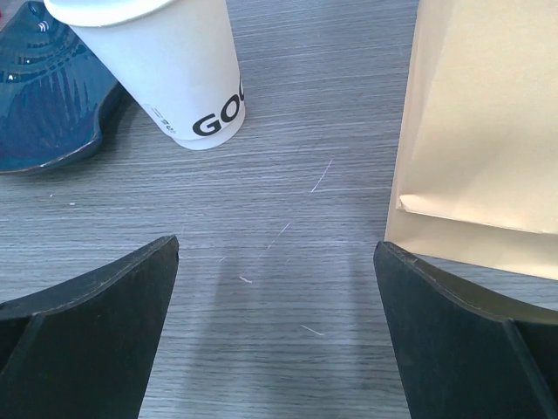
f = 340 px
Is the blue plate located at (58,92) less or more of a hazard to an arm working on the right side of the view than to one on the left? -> less
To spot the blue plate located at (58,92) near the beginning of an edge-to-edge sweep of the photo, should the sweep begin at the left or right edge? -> left
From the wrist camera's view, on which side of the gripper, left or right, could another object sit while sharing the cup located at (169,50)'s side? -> left
